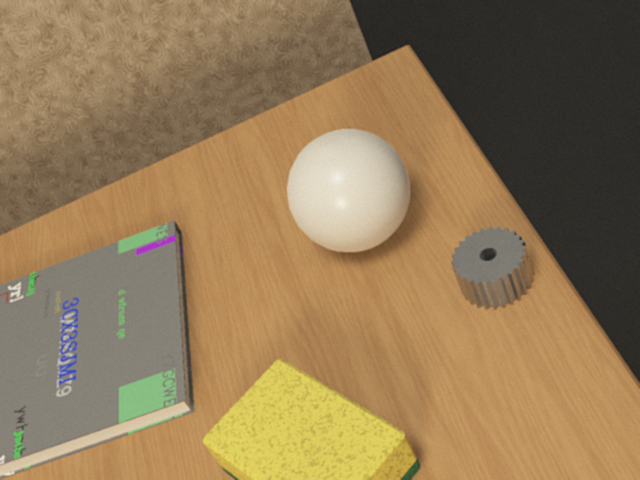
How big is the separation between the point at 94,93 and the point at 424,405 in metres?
0.671

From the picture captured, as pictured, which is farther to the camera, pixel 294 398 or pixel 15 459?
pixel 15 459

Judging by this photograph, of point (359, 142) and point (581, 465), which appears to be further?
point (359, 142)

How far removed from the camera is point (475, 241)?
1.774 feet

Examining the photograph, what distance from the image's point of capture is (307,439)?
48.0 centimetres

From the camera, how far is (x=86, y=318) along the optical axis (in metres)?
0.616

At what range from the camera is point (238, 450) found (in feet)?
1.605

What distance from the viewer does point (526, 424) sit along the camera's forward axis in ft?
1.579

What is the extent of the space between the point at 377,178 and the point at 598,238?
3.269 ft

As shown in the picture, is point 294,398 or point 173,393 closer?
point 294,398

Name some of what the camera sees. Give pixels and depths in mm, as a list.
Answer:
- ball (348, 190): 547 mm
- sponge (306, 434): 482 mm

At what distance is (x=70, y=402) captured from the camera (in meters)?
0.573

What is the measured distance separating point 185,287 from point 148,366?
0.065 meters

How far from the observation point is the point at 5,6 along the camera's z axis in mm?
996

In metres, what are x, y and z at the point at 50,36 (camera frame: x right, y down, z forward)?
(-0.258, -0.195, 1.026)

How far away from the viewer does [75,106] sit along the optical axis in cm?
107.9

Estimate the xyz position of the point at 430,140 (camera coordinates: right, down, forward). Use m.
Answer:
(0.066, -0.059, 0.639)

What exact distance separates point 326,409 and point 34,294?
0.241m
